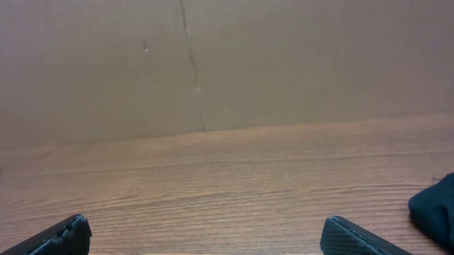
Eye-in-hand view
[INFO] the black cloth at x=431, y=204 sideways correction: right 9.8 in
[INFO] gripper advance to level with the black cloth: 5.8 in
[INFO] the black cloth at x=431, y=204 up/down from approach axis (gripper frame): down 4.4 in
